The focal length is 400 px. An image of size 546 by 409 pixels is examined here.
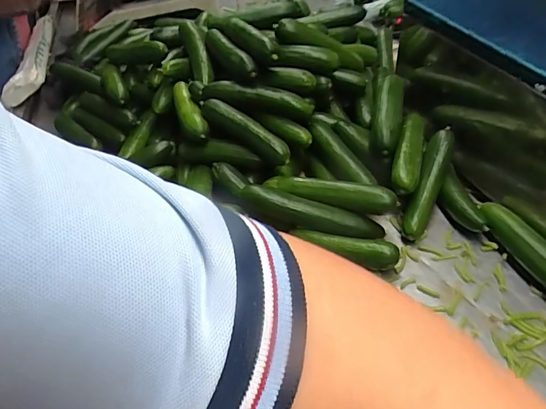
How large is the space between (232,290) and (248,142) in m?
0.39

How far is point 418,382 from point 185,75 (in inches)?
20.42

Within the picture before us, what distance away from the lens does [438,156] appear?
45.5 centimetres

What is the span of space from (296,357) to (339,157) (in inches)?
14.93

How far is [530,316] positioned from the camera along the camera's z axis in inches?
14.39

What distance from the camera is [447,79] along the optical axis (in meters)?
0.51

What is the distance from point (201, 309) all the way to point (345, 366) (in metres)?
0.04

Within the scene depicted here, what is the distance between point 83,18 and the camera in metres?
0.89

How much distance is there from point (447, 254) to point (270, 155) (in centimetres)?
22.5

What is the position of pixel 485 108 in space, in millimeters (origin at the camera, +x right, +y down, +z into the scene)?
(267, -121, 497)

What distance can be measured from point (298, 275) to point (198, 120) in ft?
1.30

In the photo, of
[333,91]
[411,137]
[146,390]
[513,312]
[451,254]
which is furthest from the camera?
[333,91]

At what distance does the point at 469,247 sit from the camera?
42.4 centimetres

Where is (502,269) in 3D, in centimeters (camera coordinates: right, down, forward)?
(23.1, 6.6, 39.9)

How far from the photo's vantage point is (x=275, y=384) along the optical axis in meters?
0.11

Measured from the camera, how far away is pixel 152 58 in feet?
1.97

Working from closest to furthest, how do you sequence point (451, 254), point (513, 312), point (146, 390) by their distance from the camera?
point (146, 390) → point (513, 312) → point (451, 254)

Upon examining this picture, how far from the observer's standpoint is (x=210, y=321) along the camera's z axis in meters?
0.11

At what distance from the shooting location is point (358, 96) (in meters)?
0.54

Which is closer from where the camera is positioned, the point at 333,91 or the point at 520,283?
the point at 520,283

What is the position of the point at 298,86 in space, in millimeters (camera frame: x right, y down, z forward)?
(32, -148, 497)

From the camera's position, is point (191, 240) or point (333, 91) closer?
point (191, 240)

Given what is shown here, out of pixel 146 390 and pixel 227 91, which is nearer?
pixel 146 390
